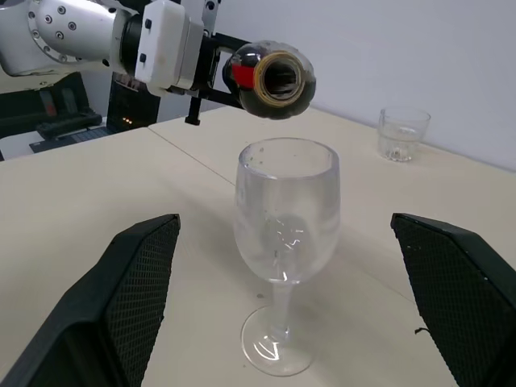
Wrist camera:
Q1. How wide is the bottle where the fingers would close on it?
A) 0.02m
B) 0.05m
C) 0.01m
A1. B

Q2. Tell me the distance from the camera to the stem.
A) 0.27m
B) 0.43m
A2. A

